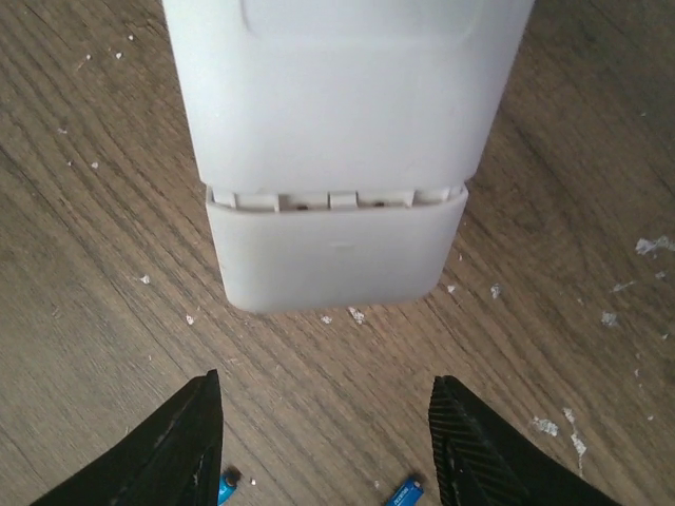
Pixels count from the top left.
Operator: If the gripper's fingertips can travel only 20 centimetres, is the blue battery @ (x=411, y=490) within reach?
Robot: Yes.
Operator: Toward the slim white plastic remote control, does the blue battery need to move up or down in the image?
Robot: Up.
Operator: If someone dragged the blue battery to the slim white plastic remote control, would that drag bring the object closer to the camera or farther from it?
Robot: Closer.
